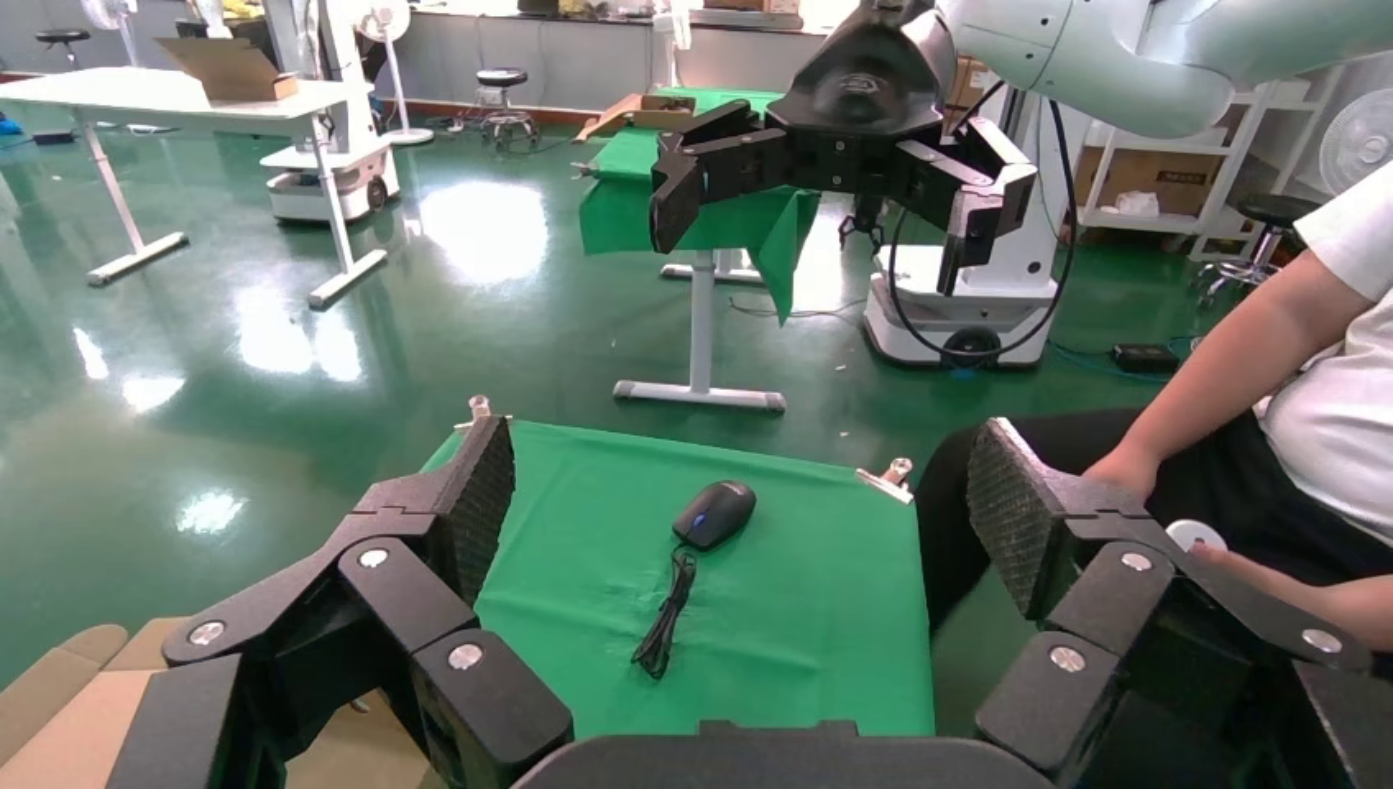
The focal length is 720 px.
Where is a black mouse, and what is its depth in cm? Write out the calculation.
Location: (718, 510)
Opposite edges: (688, 542), (745, 486)
Size in the image = √((745 − 688)² + (542 − 486)²) = 80 px
Actual size ≈ 8.6 cm
Distance = focal length × actual size / size in the image = 720 × 8.6 / 80 = 77.4 cm
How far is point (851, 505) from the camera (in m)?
0.807
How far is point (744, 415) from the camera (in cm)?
206.8
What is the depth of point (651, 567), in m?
0.718
